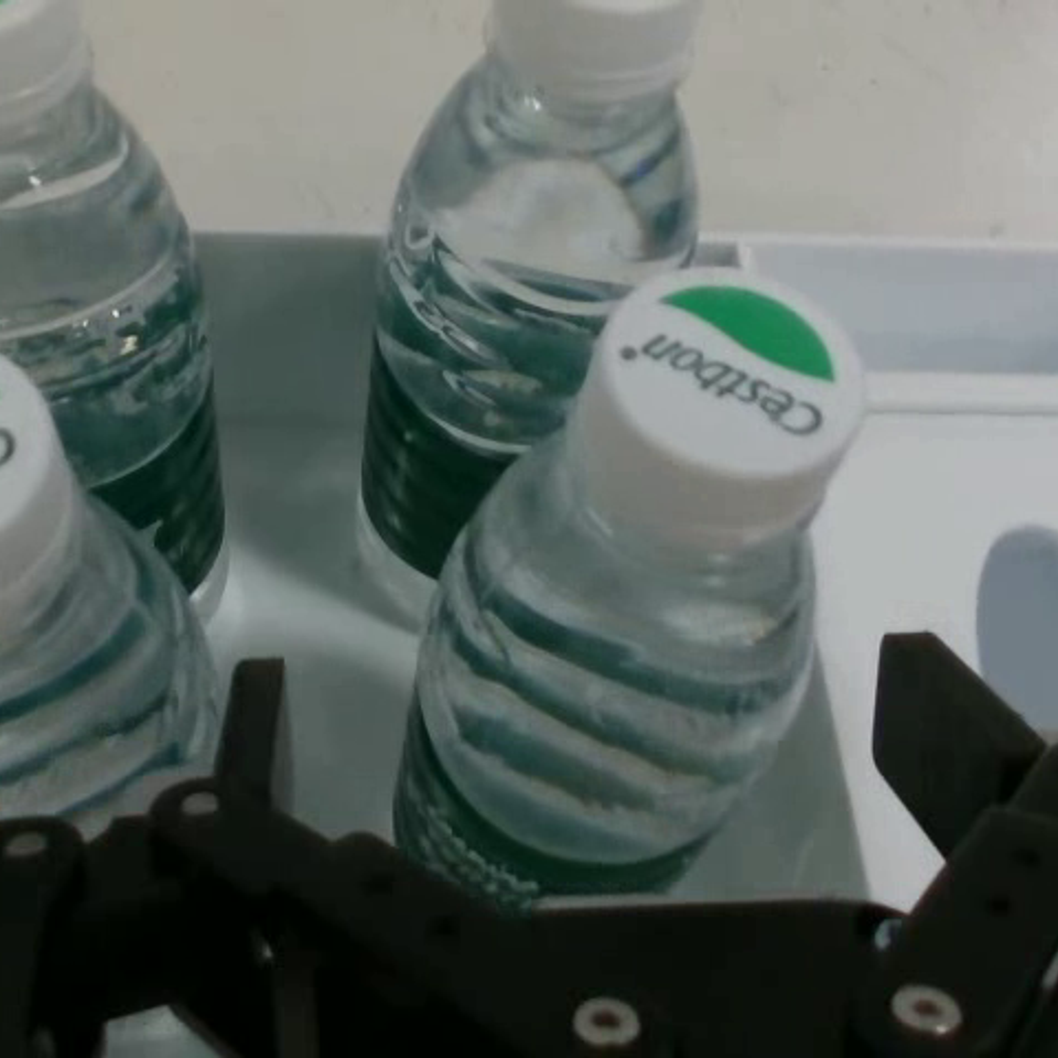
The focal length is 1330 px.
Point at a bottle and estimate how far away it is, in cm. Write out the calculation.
Pixel: (616, 655)
Opposite edges: (463, 534), (812, 651)
Span in the image = √((812 - 463)² + (651 - 534)²) = 368 px
Real span ≈ 5.3 cm
Depth = focal length · real span / span in the image = 1330 · 5.3 / 368 = 19.2 cm
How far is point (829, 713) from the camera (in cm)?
25.9
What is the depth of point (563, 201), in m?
0.224
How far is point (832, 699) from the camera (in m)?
0.260
